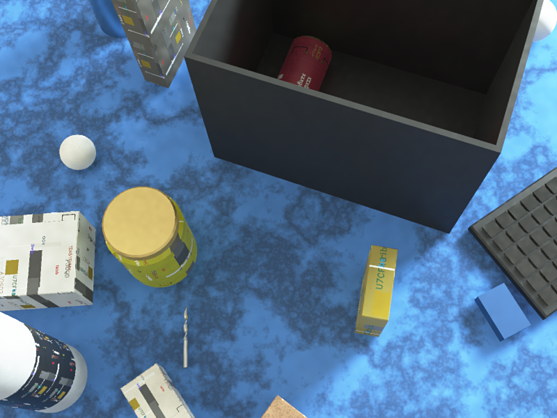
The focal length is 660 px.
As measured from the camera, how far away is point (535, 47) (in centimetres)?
86.0

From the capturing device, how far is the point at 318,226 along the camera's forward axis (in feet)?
2.575

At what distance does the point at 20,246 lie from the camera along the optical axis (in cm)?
72.2

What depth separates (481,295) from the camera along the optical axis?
731 mm

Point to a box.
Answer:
(376, 290)

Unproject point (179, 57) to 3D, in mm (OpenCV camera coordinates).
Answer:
(-129, -197, 857)

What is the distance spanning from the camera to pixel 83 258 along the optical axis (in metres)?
0.741

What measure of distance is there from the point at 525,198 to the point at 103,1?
564 millimetres

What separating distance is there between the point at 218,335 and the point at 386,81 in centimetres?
38.4

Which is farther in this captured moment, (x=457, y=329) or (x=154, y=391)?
(x=457, y=329)

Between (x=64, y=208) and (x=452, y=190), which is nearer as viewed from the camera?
(x=452, y=190)

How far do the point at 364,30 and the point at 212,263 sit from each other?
1.107 feet

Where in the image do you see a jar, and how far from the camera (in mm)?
(150, 236), 663 mm

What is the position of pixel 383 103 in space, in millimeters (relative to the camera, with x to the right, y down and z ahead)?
(134, -134, 836)

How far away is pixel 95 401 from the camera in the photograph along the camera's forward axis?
723 millimetres

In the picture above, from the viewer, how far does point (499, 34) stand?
2.381ft

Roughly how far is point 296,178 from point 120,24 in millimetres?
317

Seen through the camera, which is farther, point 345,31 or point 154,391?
point 345,31

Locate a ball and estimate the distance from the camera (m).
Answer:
[77, 152], 0.787 m

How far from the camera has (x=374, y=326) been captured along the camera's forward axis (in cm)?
68.6
